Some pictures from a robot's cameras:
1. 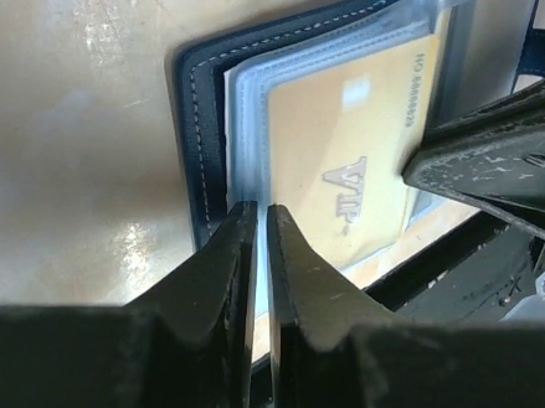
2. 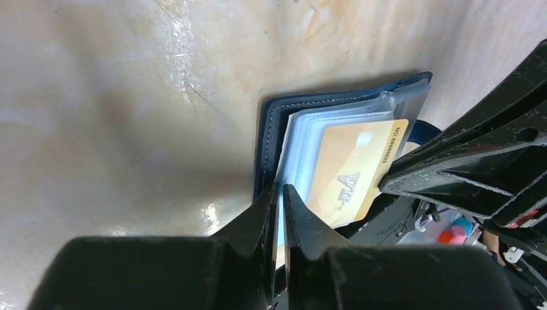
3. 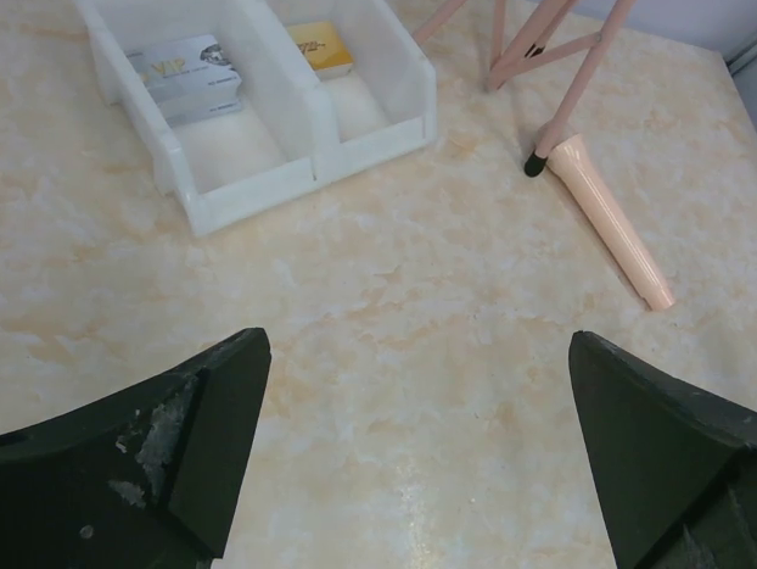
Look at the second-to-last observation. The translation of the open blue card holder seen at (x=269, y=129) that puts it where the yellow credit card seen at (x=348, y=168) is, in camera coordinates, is 1.7 inches to the right, 0.8 inches down and 1.3 inches forward.
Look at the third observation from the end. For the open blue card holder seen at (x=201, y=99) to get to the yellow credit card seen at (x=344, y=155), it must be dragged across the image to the right.
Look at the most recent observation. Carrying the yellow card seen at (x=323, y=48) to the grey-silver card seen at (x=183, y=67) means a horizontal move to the left in the frame.
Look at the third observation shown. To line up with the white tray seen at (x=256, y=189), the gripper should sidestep left.
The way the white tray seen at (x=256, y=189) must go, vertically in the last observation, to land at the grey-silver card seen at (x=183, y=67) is up.
